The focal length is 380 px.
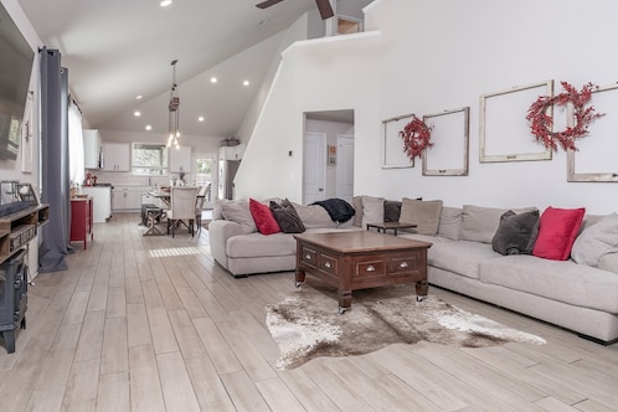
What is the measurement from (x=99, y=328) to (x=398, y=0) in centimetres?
601

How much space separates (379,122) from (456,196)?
6.55 ft

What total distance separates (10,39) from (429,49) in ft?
16.2

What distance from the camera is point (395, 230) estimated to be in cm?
489

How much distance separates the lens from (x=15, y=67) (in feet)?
9.18

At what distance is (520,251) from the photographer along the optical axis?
11.8ft

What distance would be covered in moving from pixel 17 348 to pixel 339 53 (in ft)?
20.2

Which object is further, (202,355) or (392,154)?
(392,154)

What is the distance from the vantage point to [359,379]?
87.8 inches

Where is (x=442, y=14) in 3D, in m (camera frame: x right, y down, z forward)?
(1.85, -2.67, 5.22)

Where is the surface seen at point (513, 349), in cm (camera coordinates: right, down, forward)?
(139, 97, 269)

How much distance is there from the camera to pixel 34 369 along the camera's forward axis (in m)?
2.24

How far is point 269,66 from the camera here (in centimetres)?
1086

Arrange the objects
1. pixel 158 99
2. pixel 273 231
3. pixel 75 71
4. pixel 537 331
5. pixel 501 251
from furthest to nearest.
pixel 158 99
pixel 75 71
pixel 273 231
pixel 501 251
pixel 537 331

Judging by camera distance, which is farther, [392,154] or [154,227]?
[154,227]

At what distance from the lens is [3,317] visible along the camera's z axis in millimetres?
2387

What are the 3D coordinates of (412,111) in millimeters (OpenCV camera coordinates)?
(1574, -1456, 5799)

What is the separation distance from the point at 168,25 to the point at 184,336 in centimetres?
466

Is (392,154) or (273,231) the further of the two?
(392,154)

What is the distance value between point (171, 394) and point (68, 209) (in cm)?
433

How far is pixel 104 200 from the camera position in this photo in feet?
30.1

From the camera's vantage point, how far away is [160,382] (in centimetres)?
213

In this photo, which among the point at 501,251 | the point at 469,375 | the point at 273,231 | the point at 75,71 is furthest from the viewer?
the point at 75,71
